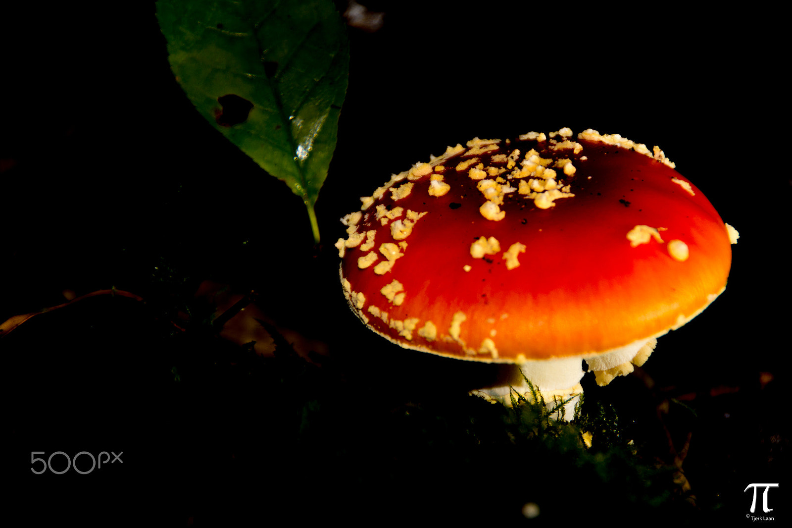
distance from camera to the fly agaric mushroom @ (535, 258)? 11.6 centimeters from the camera.
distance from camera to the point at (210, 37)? 13.4 centimeters from the camera.
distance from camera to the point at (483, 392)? 16.8 centimeters from the camera.
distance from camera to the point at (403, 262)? 12.8 centimeters from the camera.
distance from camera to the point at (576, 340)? 11.0 centimeters from the camera.
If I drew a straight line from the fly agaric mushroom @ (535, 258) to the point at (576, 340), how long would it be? approx 2.1 centimeters
